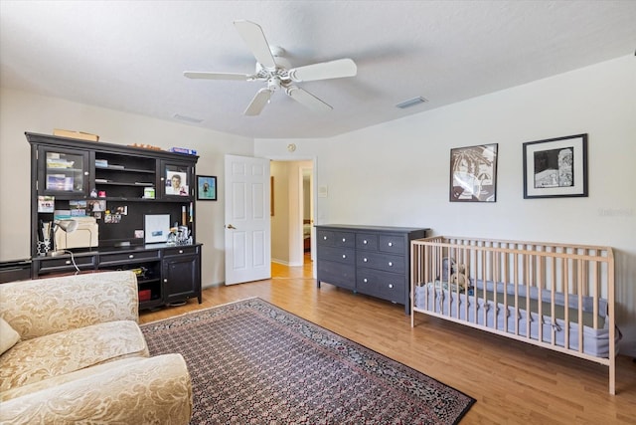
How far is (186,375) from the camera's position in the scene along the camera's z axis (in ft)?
3.29

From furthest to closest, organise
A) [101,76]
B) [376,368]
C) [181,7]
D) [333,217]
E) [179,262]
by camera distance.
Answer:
[333,217], [179,262], [101,76], [376,368], [181,7]

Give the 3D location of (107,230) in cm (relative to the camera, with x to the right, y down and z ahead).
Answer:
(-250, 21, 338)

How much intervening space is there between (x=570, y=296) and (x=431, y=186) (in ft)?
5.49

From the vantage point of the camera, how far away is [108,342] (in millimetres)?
1561

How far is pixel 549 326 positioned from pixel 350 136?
3331mm

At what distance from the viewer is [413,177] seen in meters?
3.66

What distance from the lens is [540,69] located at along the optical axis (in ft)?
7.99

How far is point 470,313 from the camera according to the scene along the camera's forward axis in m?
2.53

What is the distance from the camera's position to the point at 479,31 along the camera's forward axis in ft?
6.26

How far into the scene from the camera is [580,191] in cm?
245

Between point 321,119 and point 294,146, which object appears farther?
point 294,146

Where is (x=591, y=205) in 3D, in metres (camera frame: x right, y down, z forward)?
(2.32, -0.06, 2.41)

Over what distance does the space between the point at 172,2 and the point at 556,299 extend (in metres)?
3.64

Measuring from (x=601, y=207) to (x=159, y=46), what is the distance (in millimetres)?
3721

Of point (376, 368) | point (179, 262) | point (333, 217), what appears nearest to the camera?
point (376, 368)

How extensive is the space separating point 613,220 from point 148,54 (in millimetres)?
3928

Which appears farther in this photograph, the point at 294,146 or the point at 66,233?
the point at 294,146

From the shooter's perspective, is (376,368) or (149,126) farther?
(149,126)

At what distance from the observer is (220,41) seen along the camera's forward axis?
2014 millimetres

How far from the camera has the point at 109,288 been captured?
196 cm

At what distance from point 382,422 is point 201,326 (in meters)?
1.97

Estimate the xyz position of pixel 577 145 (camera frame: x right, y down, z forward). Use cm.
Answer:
(225, -58, 246)
